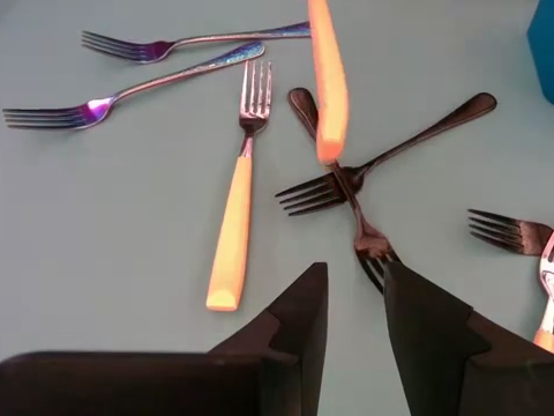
After rotating the image 180 degrees, is the rounded peach-orange handle located at <545, 336> on the left or right of the orange handle located at <230, 259>? left
If the orange handle located at <230, 259> were slid straight toward the rounded peach-orange handle located at <545, 336>, would it move left or right across the image? right
